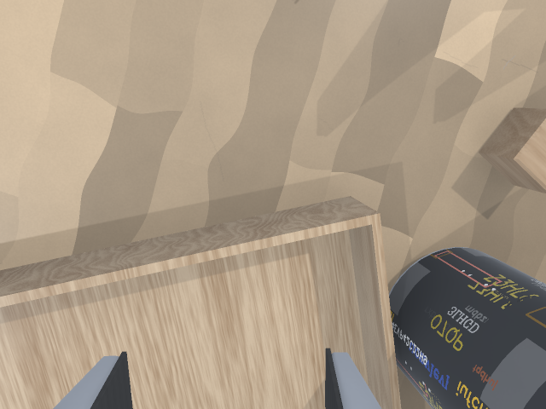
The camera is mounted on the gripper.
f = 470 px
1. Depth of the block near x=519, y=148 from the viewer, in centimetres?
18.3 centimetres
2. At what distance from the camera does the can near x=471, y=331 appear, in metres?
0.157 metres
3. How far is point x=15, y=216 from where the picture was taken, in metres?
0.174 metres
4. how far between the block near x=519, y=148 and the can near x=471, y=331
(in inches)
3.0 inches
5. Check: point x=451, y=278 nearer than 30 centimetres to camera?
yes
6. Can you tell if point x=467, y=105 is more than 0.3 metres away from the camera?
no
